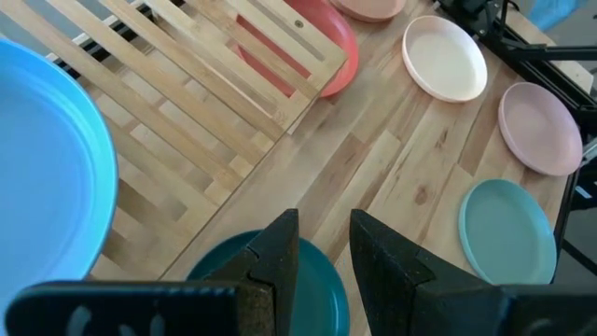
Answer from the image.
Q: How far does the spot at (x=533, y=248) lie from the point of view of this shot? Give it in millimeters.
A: 511 millimetres
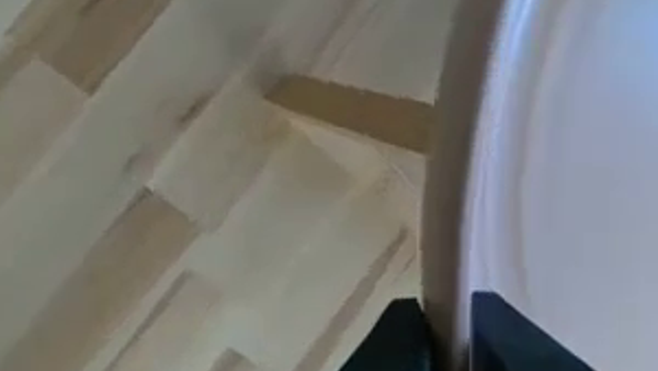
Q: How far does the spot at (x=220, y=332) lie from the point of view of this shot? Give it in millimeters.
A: 387 millimetres
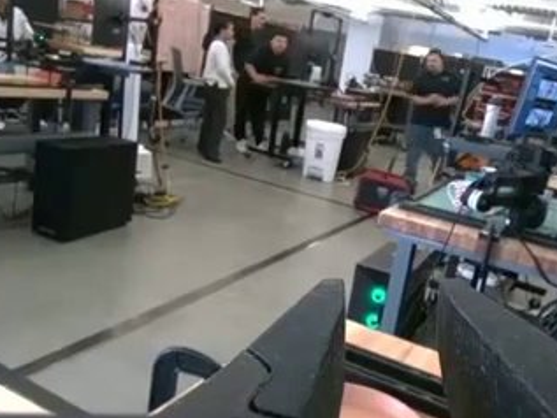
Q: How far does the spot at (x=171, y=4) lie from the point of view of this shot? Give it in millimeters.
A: 5569 millimetres
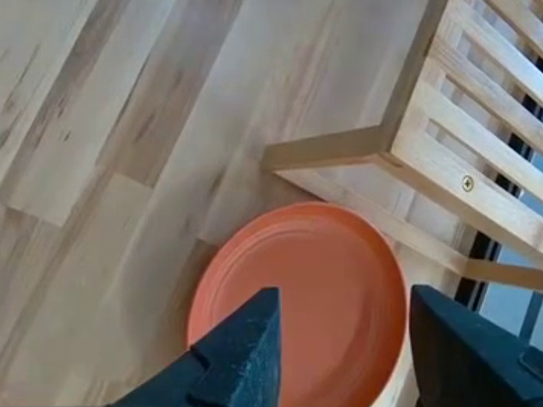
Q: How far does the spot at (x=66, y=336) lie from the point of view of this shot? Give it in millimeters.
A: 343 millimetres
